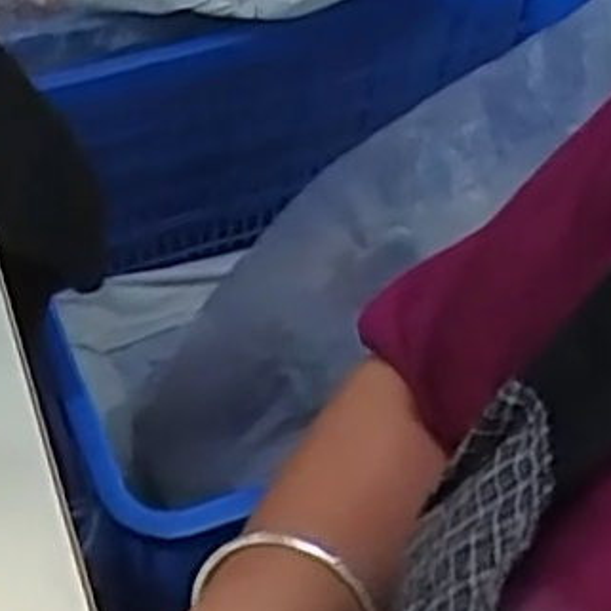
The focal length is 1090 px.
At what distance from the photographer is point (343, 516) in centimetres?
37.8

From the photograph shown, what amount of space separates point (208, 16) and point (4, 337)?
0.46 m

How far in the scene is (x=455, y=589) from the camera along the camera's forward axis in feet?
0.92

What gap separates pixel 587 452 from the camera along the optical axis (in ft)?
0.89

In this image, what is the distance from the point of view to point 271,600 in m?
0.33

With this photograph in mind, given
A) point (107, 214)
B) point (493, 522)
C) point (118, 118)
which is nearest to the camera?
point (493, 522)

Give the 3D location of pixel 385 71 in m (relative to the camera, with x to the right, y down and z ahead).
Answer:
(0.074, -0.220, 1.021)

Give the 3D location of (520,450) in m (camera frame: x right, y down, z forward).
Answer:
(0.053, 0.036, 0.288)

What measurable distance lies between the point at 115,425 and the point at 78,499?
30.1cm

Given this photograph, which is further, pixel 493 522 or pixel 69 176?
pixel 69 176

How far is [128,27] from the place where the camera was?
34.64 inches

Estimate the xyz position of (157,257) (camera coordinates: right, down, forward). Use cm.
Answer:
(-14.6, -4.7, 106.5)

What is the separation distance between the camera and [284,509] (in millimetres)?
392

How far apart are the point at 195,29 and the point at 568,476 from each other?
675mm

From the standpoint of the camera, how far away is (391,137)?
2.776 ft

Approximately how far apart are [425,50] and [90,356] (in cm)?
42.7

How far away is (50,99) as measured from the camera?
82.7 centimetres

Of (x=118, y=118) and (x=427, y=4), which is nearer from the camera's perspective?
(x=118, y=118)

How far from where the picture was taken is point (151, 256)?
106.4cm

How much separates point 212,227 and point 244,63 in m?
0.22

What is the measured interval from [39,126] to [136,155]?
0.12 meters

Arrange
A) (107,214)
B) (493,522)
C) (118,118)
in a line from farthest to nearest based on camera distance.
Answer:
(107,214) → (118,118) → (493,522)
